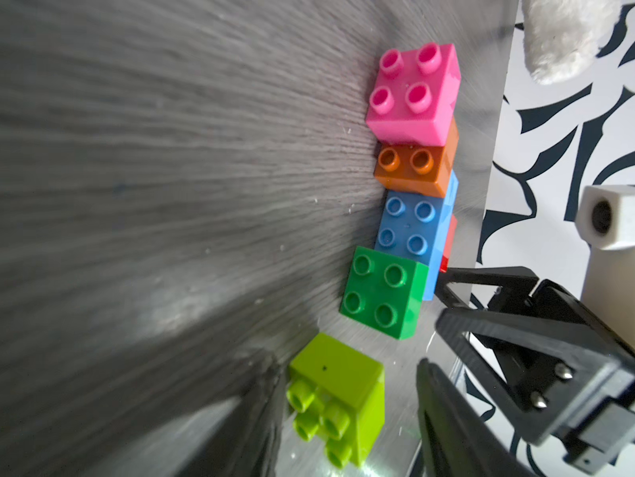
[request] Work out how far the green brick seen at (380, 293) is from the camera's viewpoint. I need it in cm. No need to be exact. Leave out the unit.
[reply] 11
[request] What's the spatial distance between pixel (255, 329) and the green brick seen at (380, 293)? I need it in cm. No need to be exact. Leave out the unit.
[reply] 5
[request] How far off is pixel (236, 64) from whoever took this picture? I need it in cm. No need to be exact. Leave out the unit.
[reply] 6
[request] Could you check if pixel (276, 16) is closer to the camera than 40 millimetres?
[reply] no
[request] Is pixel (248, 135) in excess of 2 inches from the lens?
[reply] yes
